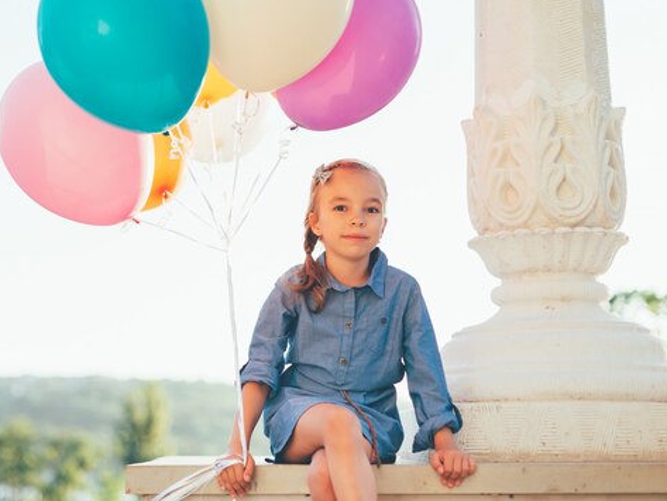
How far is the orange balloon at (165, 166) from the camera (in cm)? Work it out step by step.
Opposite edges: (184, 120), (142, 211)
Actual size: about 29.3 cm
Size in pixels = sqrt((184 - 142)^2 + (211 - 120)^2) = 100 px
Focal length: about 1060 px
Distance from the camera = focal length * actual size / size in pixels = 1060 * 29.3 / 100 = 310.6 cm
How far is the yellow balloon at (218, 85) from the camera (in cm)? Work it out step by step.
Opposite edges: (194, 105), (224, 77)
Actual size: about 12.1 cm
Size in pixels = sqrt((224 - 194)^2 + (105 - 77)^2) = 41 px
Distance from the camera = focal length * actual size / size in pixels = 1060 * 12.1 / 41 = 312.8 cm
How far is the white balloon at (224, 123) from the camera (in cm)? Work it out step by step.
Opposite edges: (187, 149), (273, 113)
Actual size: about 29.2 cm
Size in pixels = sqrt((273 - 187)^2 + (149 - 113)^2) = 93 px
Distance from the camera = focal length * actual size / size in pixels = 1060 * 29.2 / 93 = 332.8 cm
